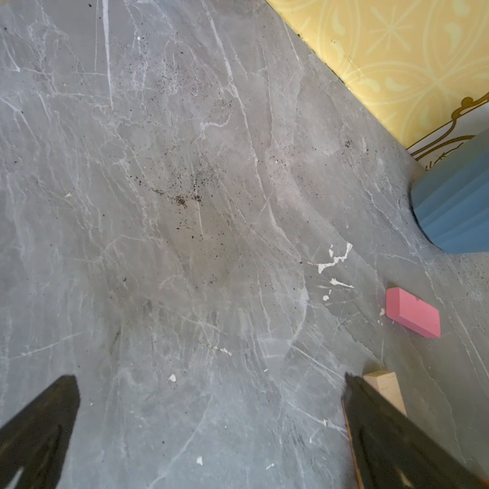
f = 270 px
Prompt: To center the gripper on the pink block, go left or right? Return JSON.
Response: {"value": "right"}

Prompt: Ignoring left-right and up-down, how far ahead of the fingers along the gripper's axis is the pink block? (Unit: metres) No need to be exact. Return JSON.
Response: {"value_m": 0.15}

